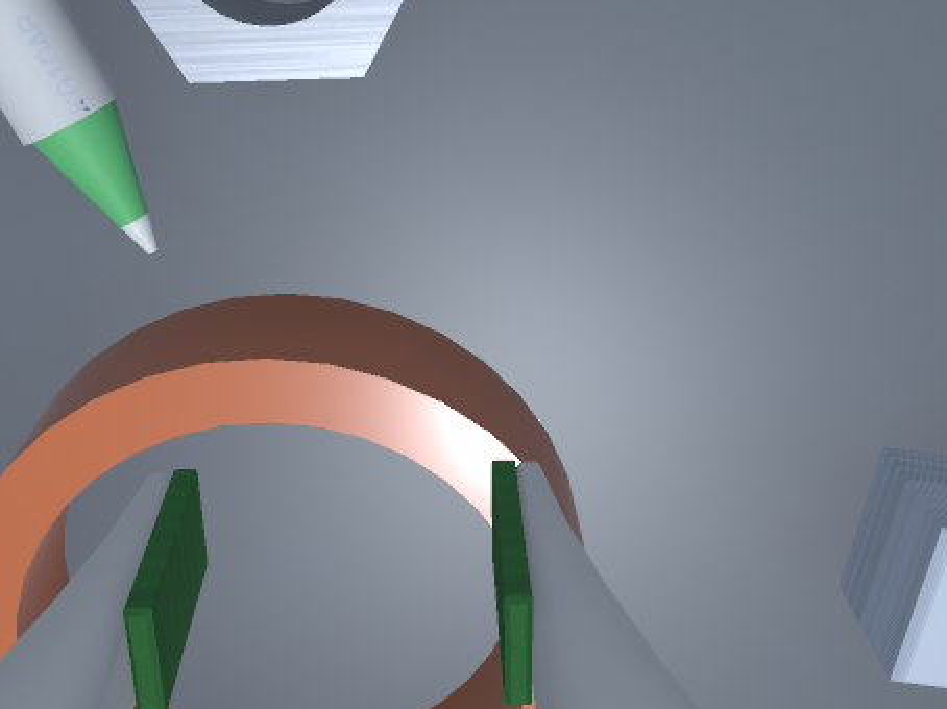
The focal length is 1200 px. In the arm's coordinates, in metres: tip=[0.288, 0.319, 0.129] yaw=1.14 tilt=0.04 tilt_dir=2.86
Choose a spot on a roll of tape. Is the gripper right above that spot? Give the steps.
Roll of tape: at (238, 382)
Going straight down, the gripper lands at: (376, 286)
Offset right in the picture ≈ -0.018 m
Offset up in the picture ≈ -0.005 m
Picture right, in the arm's axes = (cos(yaw), sin(yaw)) = (cos(1.14), sin(1.14)) = (0.418, 0.909)
Picture up, in the arm's axes = (-sin(yaw), cos(yaw)) = (-0.909, 0.418)
Move = offset right · picture right + offset up · picture up = -0.018 · (0.418, 0.909) + (-0.005) · (-0.909, 0.418) = (-0.003, -0.018) m
Goal = tip + move = (0.288, 0.319) + (-0.003, -0.018) = (0.285, 0.301) m
Distance to move = √((-0.003)² + (-0.018)²) = 0.018 m
Lined up (within 0.02 m)? 0.018 < 0.02, so yes
